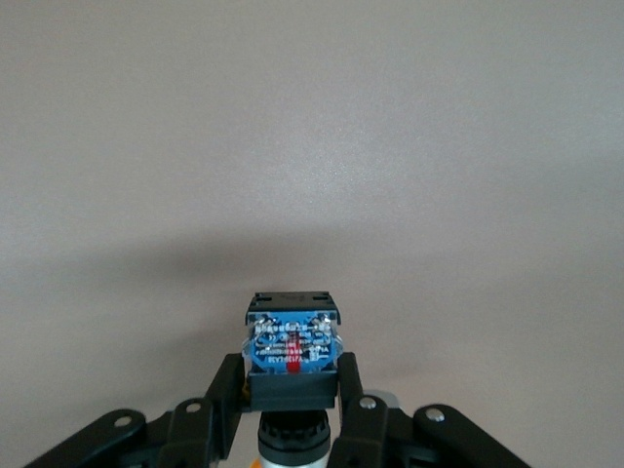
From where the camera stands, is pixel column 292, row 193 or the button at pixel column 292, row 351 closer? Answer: button at pixel column 292, row 351
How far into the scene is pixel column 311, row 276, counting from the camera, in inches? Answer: 9.3
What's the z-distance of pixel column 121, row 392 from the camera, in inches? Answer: 9.1
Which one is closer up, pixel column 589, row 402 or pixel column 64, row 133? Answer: pixel column 64, row 133
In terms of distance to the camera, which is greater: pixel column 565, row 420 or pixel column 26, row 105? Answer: pixel column 565, row 420
